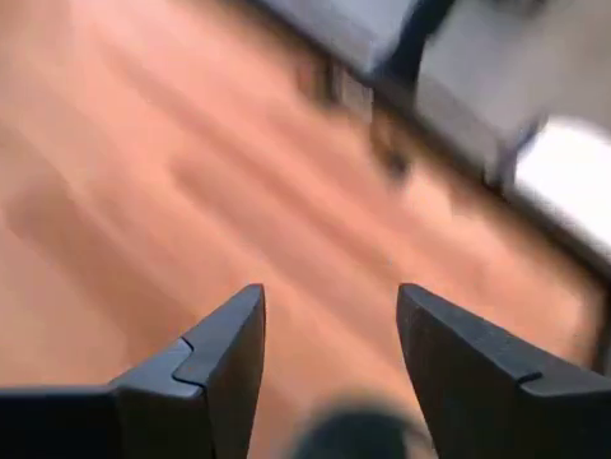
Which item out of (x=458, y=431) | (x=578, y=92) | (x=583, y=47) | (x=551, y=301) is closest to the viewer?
(x=458, y=431)

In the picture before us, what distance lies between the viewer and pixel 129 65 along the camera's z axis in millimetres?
322

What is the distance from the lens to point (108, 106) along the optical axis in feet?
0.985

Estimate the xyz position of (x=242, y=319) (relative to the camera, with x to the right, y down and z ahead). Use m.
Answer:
(-0.012, 0.018, 0.082)

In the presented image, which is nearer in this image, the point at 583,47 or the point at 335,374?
the point at 335,374

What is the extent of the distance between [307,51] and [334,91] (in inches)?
2.21

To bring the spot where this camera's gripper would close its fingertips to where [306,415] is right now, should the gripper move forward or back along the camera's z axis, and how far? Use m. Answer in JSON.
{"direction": "forward", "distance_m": 0.135}

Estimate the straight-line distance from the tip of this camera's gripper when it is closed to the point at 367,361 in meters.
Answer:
0.177

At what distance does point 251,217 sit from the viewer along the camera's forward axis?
0.293m

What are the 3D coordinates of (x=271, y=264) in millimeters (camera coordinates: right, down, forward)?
(-23, 24, 281)

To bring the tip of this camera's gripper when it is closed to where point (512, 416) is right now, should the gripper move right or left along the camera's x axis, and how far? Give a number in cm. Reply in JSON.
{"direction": "right", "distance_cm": 2.1}

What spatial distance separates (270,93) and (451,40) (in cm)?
204.1

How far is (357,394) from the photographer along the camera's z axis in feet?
0.846

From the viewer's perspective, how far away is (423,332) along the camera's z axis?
0.089 meters

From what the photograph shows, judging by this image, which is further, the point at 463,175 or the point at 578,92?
the point at 578,92

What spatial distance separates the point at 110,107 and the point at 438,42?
2.060 m

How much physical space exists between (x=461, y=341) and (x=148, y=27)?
36.8 cm

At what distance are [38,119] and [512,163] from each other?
367 millimetres

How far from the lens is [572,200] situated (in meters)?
0.381

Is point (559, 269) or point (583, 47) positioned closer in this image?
point (559, 269)

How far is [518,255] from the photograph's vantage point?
1.134 feet

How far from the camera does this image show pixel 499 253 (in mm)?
341

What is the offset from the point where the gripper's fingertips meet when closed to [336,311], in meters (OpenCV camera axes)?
(0.012, 0.037, 0.170)

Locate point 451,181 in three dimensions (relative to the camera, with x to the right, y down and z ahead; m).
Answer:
(0.127, -0.042, 0.362)

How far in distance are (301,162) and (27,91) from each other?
20.3 centimetres

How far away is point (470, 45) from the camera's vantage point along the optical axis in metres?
2.082

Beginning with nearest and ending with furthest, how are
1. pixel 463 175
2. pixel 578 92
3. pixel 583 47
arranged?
1. pixel 463 175
2. pixel 578 92
3. pixel 583 47
